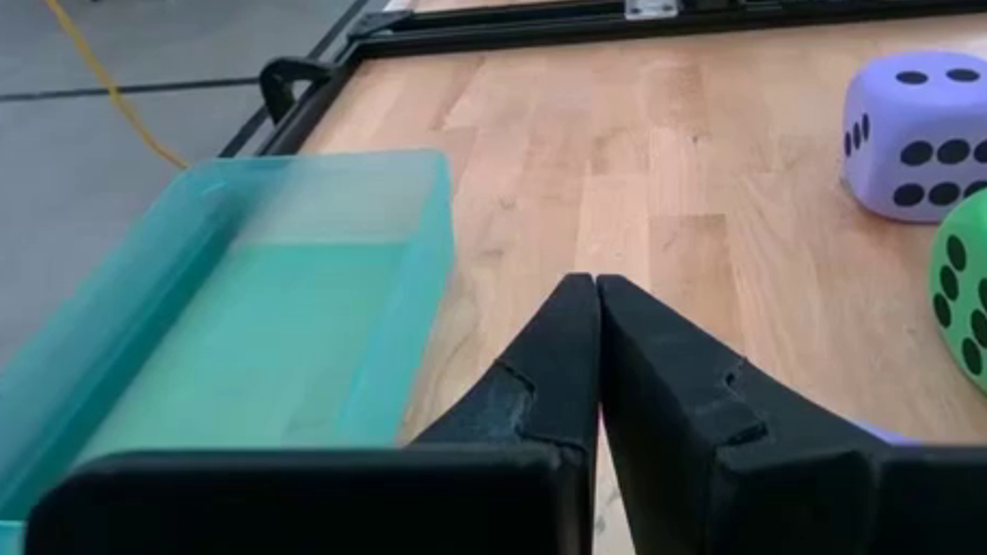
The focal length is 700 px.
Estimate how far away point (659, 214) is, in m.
0.457
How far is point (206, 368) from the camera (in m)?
0.398
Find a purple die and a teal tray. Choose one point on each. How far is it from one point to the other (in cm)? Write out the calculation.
Purple die: pixel (934, 102), depth ≈ 37.1 cm
Teal tray: pixel (236, 340), depth ≈ 41.5 cm
Gap across the image ≈ 41.4 cm
Depth gap = 41.5 - 37.1 = 4.4 cm
Distance = √(gap across the image² + depth gap²) = √(41.4² + 4.4²) = 41.6 cm
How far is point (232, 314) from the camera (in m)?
0.434
